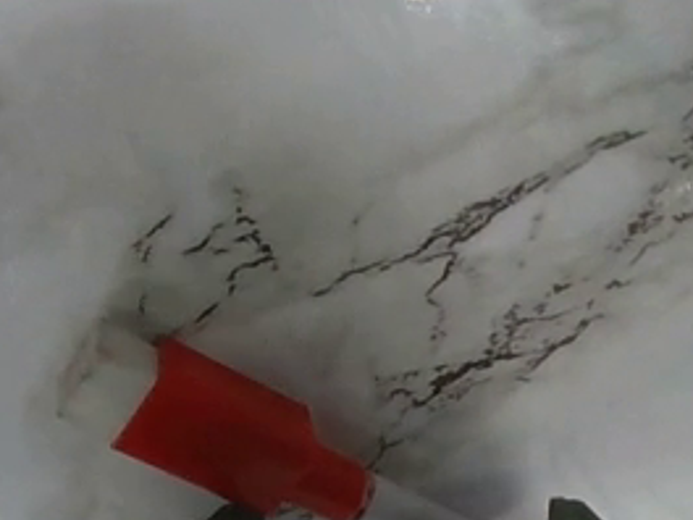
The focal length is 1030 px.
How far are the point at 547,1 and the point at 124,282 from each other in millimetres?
63

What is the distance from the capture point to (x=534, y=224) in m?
0.139

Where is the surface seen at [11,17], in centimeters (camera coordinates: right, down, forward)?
(-3.6, -2.6, 12.1)

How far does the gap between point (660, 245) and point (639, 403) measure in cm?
2.6

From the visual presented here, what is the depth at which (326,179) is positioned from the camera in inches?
5.21

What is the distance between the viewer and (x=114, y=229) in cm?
13.1

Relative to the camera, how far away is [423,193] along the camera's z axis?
0.443ft

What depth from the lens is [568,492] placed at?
0.515 ft

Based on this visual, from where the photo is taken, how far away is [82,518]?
146 mm

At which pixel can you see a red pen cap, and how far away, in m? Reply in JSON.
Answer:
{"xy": [242, 439], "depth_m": 0.134}

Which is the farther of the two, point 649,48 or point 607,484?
point 607,484

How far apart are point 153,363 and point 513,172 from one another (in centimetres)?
5.2

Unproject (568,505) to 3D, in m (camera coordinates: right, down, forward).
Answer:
(0.030, 0.033, 0.136)

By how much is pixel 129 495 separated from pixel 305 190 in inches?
1.99

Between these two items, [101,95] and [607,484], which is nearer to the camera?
[101,95]

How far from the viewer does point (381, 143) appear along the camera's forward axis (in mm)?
132

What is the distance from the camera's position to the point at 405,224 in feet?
0.447
